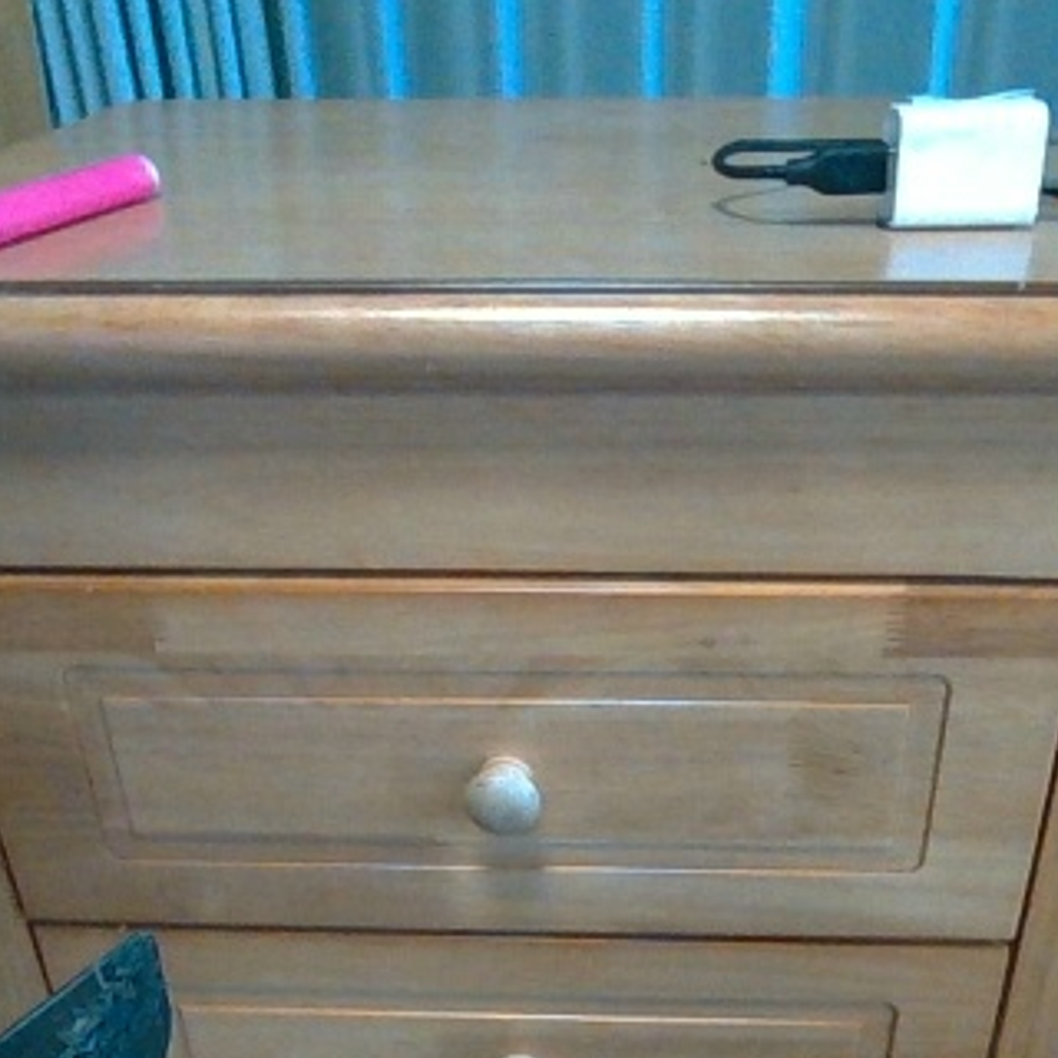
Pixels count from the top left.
The white charger block width? [millimeters] Return JSON. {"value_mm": 47}
Tell me how far into the scene the white charger block sits, measured from the camera. [millimeters] Return JSON. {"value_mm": 408}
